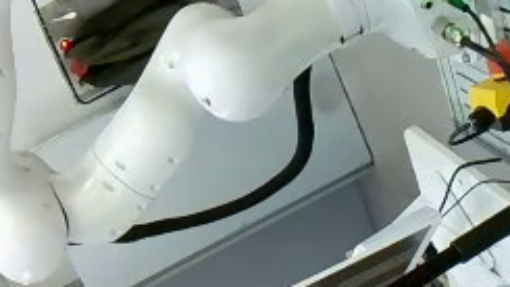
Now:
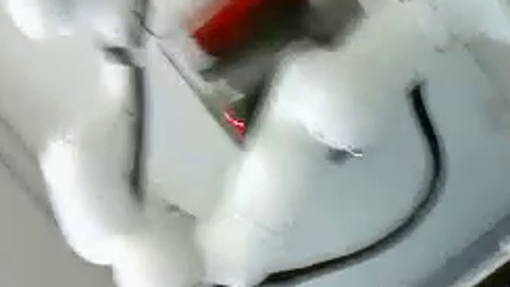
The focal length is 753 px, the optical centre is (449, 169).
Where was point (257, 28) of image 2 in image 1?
out of view
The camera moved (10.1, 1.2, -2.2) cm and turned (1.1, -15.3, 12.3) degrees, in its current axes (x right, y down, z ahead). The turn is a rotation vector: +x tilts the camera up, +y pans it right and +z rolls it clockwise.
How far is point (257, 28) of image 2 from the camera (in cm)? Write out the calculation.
In image 1: out of view, so can't triangulate
Depth ≈ 456.8 cm
